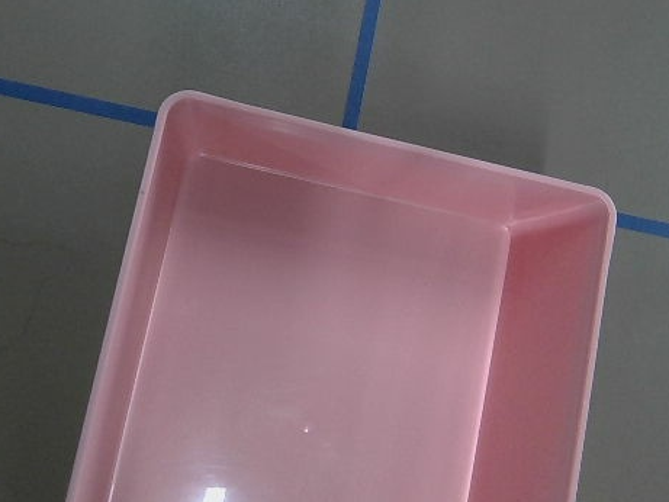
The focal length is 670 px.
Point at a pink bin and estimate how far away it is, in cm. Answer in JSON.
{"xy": [344, 379], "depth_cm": 42.9}
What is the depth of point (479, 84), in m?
0.463
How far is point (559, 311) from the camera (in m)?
0.386
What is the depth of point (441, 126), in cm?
45.6
